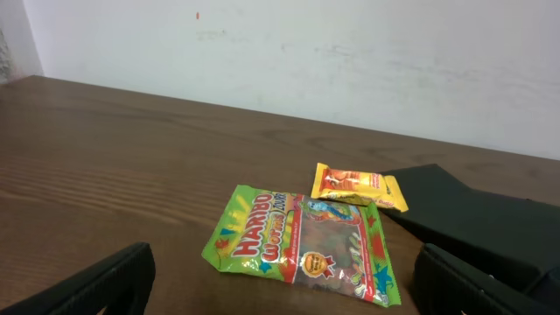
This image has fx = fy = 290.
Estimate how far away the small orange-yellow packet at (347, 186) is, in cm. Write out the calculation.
Physical span ~ 12.2 cm
Endpoints: (314, 180), (402, 196)
Span in pixels = sqrt((402 - 314)**2 + (196 - 180)**2) = 89 px
Distance = focal length * physical span / span in pixels = 290 * 12.2 / 89 = 39.8 cm
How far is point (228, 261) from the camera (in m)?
0.275
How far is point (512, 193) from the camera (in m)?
0.476
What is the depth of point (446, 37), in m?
0.514
